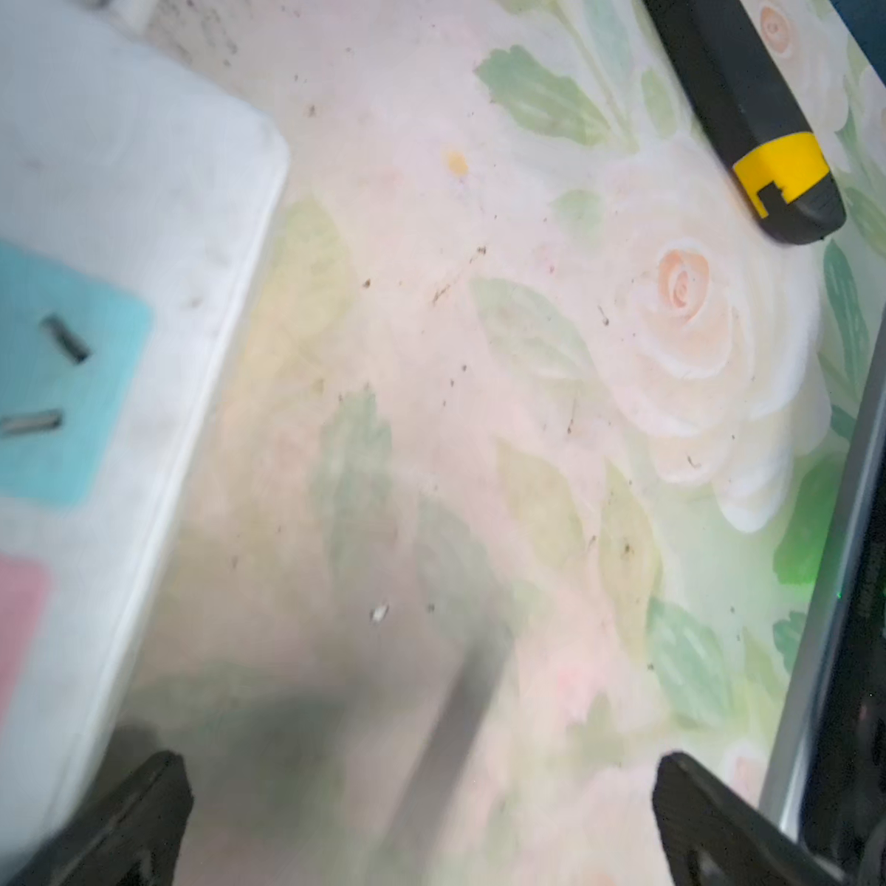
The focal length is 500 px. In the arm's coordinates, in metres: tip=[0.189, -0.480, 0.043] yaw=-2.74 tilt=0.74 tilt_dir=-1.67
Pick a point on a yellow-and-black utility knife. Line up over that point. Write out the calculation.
Yellow-and-black utility knife: at (743, 114)
Where the gripper would land: (382, 721)
Error right in the image ≈ 0.134 m
Error up in the image ≈ 0.191 m
Image right, in the arm's axes = (cos(yaw), sin(yaw)) = (cos(-2.74), sin(-2.74)) = (-0.920, -0.391)
Image up, in the arm's axes = (-sin(yaw), cos(yaw)) = (0.391, -0.920)
Move = error right * image right + error up * image up = 0.134 * (-0.920, -0.391) + 0.191 * (0.391, -0.920) = (-0.049, -0.228) m
Target = tip + move = (0.189, -0.480) + (-0.049, -0.228) = (0.140, -0.708) m
Distance to move = sqrt((-0.049)^2 + (-0.228)^2) = 0.233 m
Lined up before the move (within 0.02 m)? 0.233 >= 0.02, so no
